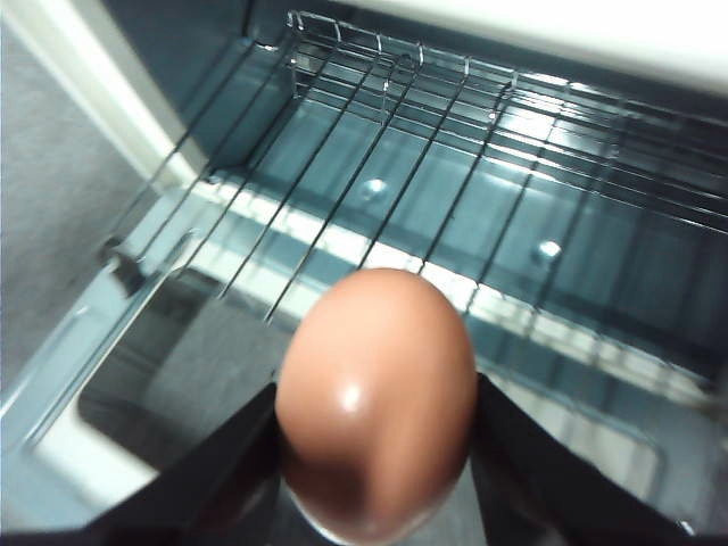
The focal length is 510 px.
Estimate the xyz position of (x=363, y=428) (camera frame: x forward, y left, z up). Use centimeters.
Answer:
(9.2, 0.2, -2.8)

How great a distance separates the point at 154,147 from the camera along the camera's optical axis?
0.841 ft

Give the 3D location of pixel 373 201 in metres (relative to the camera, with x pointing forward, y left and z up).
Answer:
(0.288, 0.000, 0.039)

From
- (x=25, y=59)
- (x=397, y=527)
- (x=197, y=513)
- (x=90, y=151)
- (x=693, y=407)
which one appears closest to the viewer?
(x=197, y=513)

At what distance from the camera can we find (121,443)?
0.880 feet

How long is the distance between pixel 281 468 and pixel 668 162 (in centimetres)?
25.3

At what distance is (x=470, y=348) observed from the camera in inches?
4.26

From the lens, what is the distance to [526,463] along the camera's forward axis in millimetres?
82

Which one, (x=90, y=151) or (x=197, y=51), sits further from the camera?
(x=90, y=151)

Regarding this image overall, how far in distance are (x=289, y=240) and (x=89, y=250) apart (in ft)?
0.477

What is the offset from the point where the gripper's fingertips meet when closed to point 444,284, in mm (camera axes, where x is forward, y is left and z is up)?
(120, -33, 23)

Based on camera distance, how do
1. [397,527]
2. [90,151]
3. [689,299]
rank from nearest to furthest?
[397,527], [689,299], [90,151]

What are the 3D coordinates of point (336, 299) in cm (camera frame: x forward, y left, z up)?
(10.7, 0.8, -0.6)

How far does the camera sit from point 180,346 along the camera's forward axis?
0.947 feet

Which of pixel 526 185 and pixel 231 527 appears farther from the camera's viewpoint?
pixel 526 185

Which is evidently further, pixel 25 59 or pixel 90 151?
pixel 25 59

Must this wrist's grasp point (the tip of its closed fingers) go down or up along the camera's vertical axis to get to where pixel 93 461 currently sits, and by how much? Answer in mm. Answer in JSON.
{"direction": "down", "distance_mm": 68}

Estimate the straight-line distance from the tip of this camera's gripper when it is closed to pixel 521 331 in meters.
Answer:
0.129

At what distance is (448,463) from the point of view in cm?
9.6

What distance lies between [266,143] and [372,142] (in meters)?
0.065

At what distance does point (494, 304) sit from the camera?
0.241 m

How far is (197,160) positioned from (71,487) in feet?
0.587

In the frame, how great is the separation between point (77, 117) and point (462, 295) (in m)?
0.325

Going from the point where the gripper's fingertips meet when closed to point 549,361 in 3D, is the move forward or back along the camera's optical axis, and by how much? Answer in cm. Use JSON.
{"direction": "forward", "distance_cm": 10.4}

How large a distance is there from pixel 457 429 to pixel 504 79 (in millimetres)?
249

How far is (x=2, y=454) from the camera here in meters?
0.273

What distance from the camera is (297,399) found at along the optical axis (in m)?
0.097
